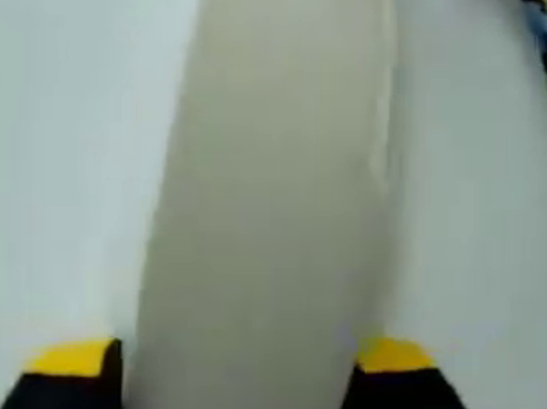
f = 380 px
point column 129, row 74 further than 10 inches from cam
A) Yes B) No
B

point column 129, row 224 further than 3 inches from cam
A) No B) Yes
B

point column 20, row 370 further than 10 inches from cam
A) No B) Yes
A

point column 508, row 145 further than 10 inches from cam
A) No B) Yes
A

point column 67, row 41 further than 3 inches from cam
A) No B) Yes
B

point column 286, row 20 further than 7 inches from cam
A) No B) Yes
A

